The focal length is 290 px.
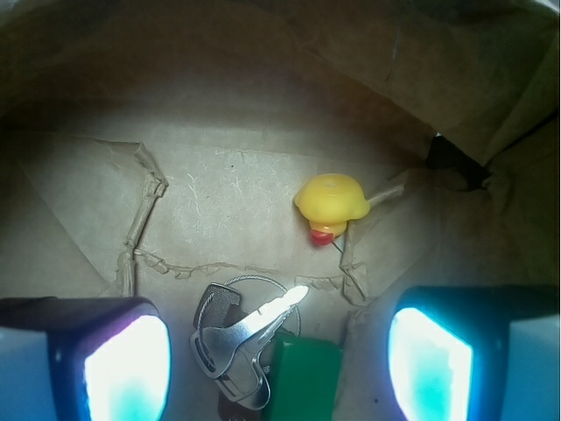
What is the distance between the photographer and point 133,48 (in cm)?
11.9

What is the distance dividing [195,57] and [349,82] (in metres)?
0.072

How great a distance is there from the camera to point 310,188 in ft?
0.455

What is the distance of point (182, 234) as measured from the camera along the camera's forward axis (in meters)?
0.143

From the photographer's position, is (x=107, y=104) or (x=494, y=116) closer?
(x=494, y=116)

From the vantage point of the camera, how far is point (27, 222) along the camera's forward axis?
5.36 inches

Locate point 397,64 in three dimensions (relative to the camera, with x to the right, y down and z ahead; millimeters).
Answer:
(44, -50, 93)

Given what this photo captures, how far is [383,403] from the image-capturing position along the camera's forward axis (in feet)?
0.454

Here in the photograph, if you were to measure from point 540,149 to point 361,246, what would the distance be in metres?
0.087

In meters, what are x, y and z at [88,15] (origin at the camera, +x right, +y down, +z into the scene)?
(-0.064, -0.072, 0.095)

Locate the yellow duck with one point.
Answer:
(331, 198)

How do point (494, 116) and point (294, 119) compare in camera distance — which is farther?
point (294, 119)

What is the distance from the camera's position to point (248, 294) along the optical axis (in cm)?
14.2

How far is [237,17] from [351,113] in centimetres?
7.3

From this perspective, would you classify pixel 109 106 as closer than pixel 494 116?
No

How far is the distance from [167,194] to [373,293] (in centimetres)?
11.6

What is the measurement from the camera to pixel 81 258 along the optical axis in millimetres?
137

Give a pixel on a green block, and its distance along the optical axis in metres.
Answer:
[303, 377], 0.129 metres

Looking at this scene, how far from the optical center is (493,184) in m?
0.106
